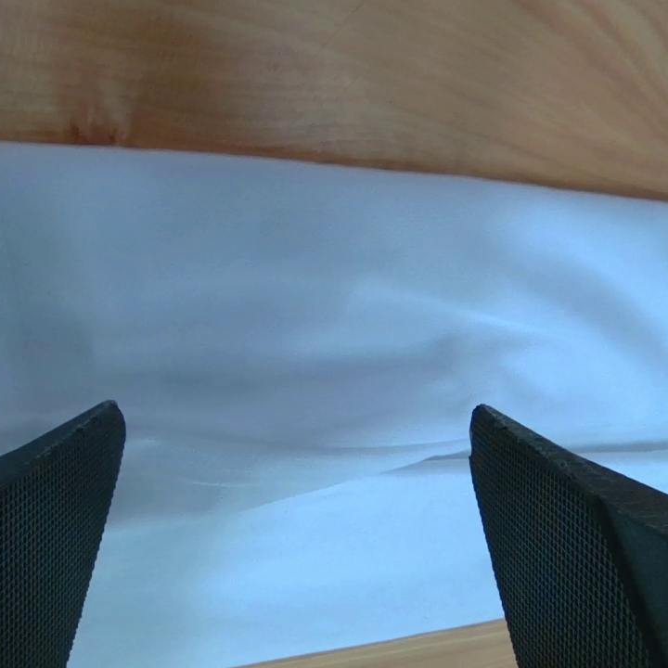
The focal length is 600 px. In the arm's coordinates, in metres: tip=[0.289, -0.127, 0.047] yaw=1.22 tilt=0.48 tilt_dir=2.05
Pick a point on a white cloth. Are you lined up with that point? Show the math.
White cloth: pixel (300, 304)
Where the gripper would land: (251, 339)
Offset right in the picture ~ 0.014 m
Offset up in the picture ~ 0.011 m
Picture right, in the arm's axes = (cos(yaw), sin(yaw)) = (cos(1.22), sin(1.22)) = (0.344, 0.939)
Picture up, in the arm's axes = (-sin(yaw), cos(yaw)) = (-0.939, 0.344)
Move = offset right * picture right + offset up * picture up = 0.014 * (0.344, 0.939) + 0.011 * (-0.939, 0.344) = (-0.006, 0.017) m
Target = tip + move = (0.289, -0.127) + (-0.006, 0.017) = (0.283, -0.110) m
Length of the move = sqrt((-0.006)**2 + 0.017**2) = 0.018 m
Lined up (within 0.02 m)? 0.018 < 0.02, so yes
